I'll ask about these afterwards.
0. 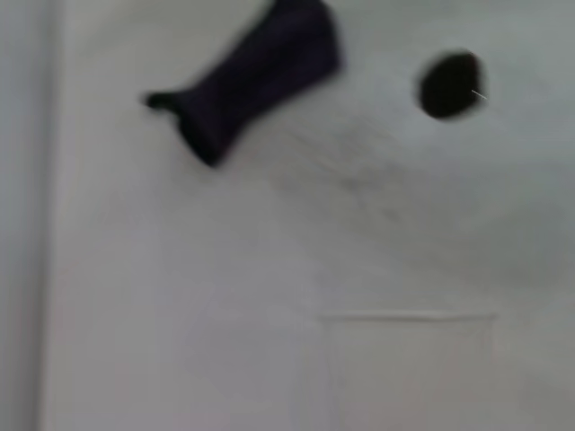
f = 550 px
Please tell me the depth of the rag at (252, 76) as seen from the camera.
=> 332mm
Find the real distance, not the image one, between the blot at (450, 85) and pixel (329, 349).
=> 143mm
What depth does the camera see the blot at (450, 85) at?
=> 276mm
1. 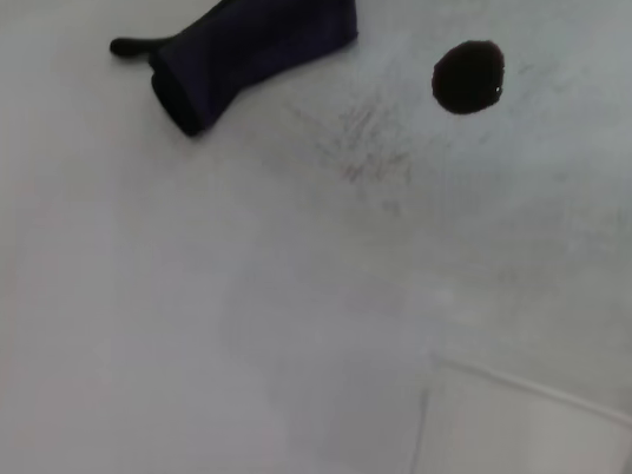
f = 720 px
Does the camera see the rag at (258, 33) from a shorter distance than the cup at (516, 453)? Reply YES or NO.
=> NO
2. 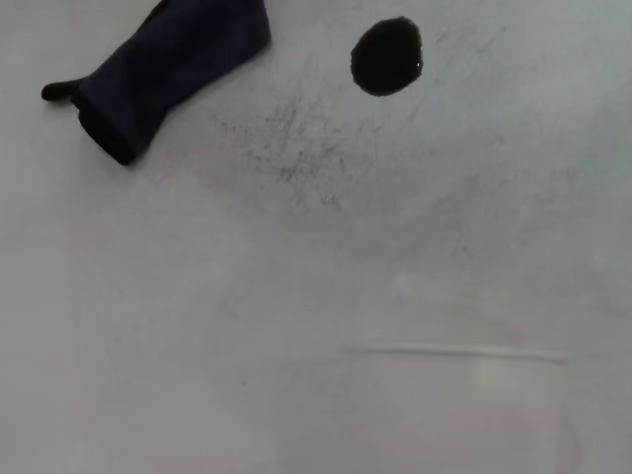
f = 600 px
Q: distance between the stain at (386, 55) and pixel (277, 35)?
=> 66mm
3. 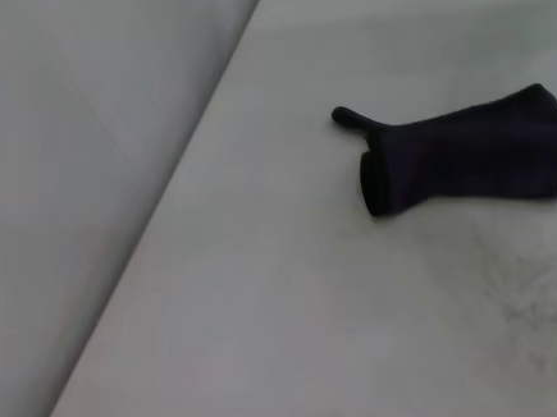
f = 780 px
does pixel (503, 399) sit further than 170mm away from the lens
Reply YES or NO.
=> YES
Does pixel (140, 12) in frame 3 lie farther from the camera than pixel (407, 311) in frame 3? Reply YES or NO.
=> YES
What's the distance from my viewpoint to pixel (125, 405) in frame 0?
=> 308mm
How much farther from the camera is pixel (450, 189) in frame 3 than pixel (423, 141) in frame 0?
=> 180mm
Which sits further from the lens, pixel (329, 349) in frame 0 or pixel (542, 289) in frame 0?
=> pixel (329, 349) in frame 0
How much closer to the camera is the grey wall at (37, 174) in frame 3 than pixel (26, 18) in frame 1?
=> 81mm
